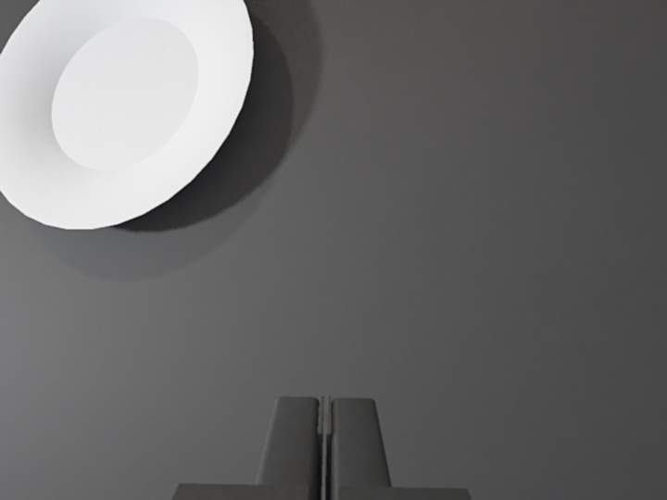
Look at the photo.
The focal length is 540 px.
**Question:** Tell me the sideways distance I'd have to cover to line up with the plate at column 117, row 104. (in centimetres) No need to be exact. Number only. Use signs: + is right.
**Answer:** -12

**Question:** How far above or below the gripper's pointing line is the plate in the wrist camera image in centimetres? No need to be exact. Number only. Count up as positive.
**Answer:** 10

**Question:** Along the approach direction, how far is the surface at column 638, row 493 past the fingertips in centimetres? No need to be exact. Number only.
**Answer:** 5

